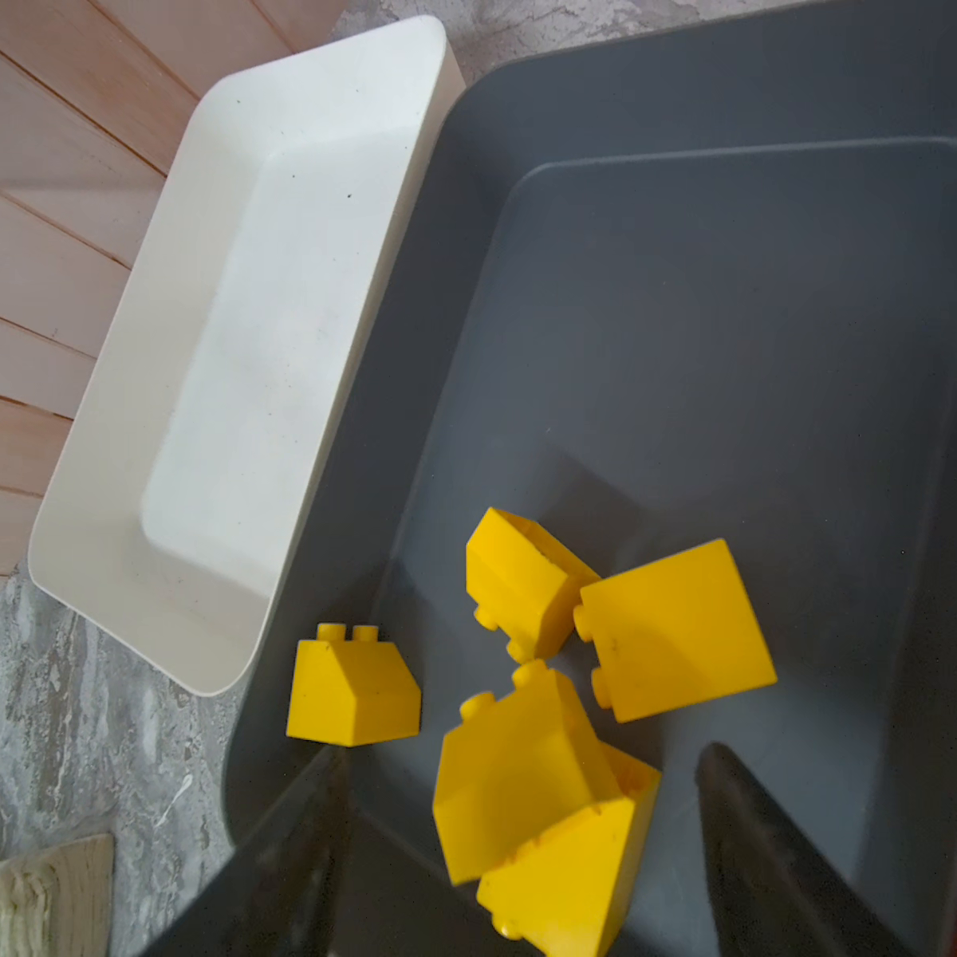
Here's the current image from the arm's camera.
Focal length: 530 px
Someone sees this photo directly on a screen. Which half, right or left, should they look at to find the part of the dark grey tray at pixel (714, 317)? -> right
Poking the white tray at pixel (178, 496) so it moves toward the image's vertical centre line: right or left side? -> left
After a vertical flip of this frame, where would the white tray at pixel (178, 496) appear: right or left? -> left
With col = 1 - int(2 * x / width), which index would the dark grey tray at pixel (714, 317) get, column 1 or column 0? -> column 0
